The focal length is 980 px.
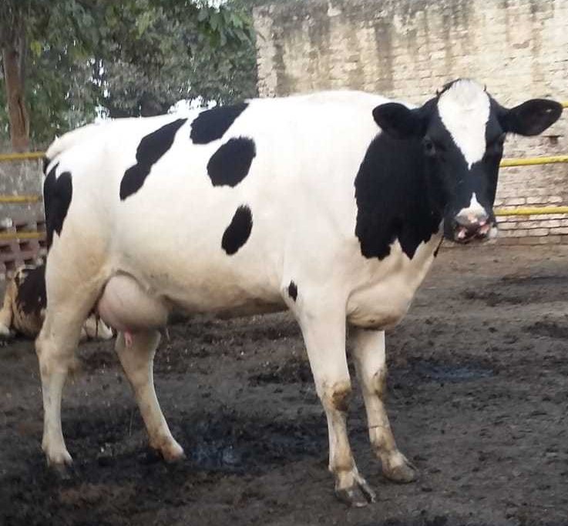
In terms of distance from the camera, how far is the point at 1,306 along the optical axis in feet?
32.0

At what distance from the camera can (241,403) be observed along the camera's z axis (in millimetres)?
5781

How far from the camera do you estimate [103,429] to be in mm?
5426

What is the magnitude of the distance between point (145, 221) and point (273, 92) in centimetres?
1172

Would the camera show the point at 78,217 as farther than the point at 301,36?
No

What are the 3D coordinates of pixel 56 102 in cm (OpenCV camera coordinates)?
(-402, -283, 1731)

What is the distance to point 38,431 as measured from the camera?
5.43 metres

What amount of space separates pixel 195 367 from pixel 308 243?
3077 mm

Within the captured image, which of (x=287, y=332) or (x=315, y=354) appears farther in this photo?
(x=287, y=332)

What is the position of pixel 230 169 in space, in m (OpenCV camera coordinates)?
(-0.23, -0.41, 4.25)

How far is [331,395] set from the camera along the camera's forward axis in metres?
4.06

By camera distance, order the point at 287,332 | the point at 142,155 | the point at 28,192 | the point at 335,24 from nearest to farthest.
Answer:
1. the point at 142,155
2. the point at 287,332
3. the point at 28,192
4. the point at 335,24

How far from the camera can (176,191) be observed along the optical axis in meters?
4.38

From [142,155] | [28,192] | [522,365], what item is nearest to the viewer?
[142,155]

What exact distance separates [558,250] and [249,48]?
12608 millimetres

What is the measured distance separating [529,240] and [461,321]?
22.0ft

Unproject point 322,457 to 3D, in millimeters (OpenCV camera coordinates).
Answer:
(182, 919, 4617)

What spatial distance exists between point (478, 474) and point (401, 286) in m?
0.89

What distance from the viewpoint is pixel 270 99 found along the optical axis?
4.57 metres

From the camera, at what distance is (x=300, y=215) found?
4023 mm

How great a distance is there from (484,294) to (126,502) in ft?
20.1

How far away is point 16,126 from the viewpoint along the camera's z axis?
46.6 ft

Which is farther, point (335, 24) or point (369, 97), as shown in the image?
point (335, 24)
